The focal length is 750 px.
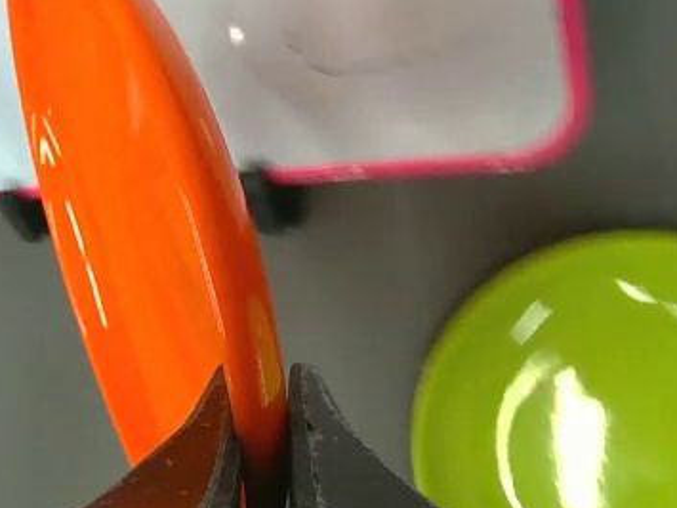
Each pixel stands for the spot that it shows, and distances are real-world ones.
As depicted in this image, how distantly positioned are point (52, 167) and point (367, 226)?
0.136 meters

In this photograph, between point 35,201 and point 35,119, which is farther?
point 35,201

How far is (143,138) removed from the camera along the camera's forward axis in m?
0.172

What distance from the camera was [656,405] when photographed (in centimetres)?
25.1

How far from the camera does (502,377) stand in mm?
270

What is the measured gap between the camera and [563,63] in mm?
228

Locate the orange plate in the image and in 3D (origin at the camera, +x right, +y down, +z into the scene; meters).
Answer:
[124,224], at (-0.057, -0.008, 0.196)

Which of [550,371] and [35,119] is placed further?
[550,371]

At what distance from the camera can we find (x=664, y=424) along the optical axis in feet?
0.821

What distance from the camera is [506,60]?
0.234 m

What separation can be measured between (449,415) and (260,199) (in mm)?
110

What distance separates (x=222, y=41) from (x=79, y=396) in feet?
0.706

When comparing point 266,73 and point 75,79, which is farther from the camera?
point 266,73

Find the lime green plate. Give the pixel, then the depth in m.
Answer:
(655, 405), 0.252 m

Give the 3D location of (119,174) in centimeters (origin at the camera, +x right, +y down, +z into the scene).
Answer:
(-5.6, -2.0, 18.9)

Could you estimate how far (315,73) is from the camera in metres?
0.261

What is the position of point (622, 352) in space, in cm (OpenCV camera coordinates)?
(9.5, 3.3, 25.5)

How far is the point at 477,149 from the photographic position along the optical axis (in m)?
0.257

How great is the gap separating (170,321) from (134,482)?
105 mm
